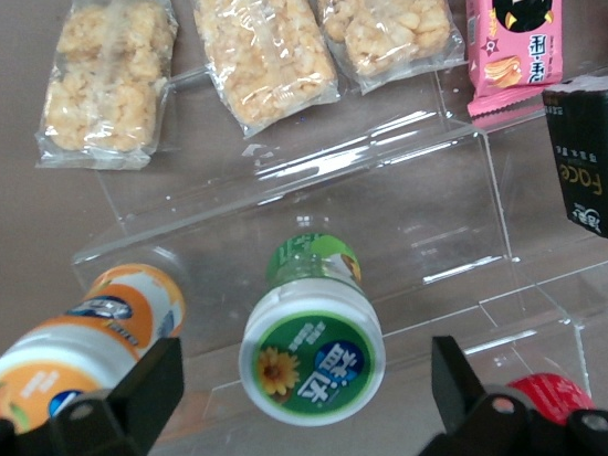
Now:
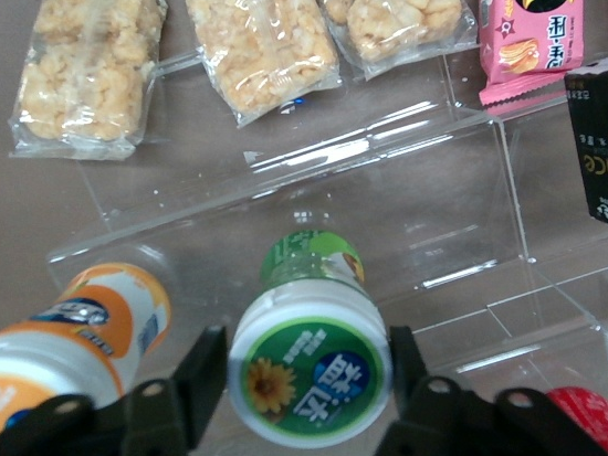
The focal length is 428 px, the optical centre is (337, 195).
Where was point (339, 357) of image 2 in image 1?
[337, 345]
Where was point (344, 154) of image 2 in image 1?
[342, 162]
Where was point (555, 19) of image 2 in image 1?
[536, 38]
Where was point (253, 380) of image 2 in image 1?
[262, 366]
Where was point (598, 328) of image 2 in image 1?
[568, 321]
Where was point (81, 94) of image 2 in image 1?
[101, 109]
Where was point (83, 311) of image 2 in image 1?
[110, 307]
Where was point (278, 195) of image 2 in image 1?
[282, 201]
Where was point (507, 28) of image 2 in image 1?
[492, 46]
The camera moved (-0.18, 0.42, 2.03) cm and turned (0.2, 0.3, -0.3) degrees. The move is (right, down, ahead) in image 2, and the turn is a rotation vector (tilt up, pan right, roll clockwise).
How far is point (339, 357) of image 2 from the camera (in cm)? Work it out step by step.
Same point in image 1: (337, 345)
Lens distortion: small
With the camera's turn undone = (337, 345) rotated by (-0.2, -0.3, 0.3) degrees = (334, 347)
Parallax in y = 347 - 357 = -10 px
Pixels from centre = 347 - 195 = 152 px
Depth = (focal length * move down - pixels from centre * move ahead) / parallax = (428 * 0.42 - 152 * 2.03) / (-10) = (179.76 - 308.56) / (-10) = -128.8 / (-10) = 12.9 cm
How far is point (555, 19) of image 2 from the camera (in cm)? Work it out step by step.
Same point in image 1: (536, 38)
Lens distortion: small
With the camera's turn undone = (536, 38) rotated by (-0.2, -0.3, 0.3) degrees = (534, 41)
Parallax in y = 41 - 19 = 22 px
Pixels from centre = 41 - 195 = -154 px
Depth = (focal length * move down - pixels from centre * move ahead) / parallax = (428 * 0.42 - (-154) * 2.03) / 22 = (179.76 - (-312.62)) / 22 = 492.38 / 22 = 22.4 cm
